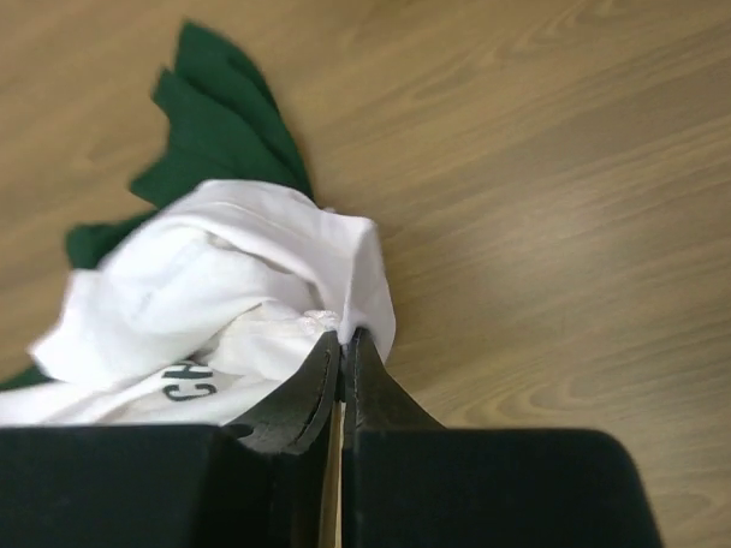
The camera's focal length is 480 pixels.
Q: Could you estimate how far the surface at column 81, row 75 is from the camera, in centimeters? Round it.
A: 37
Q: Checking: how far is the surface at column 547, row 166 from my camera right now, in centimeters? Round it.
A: 28
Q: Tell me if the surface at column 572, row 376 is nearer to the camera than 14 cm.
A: no
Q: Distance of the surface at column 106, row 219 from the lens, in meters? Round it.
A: 0.36
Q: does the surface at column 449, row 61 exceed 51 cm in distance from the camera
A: no
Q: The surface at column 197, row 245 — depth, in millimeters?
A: 241
